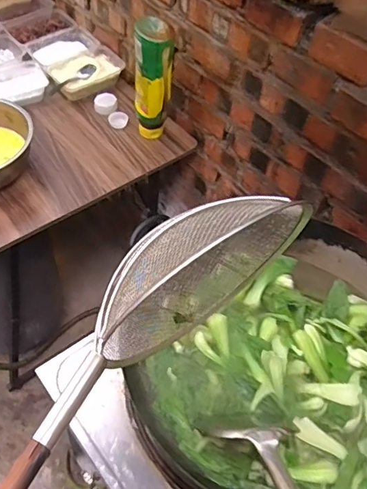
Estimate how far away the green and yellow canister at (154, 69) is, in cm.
96.3
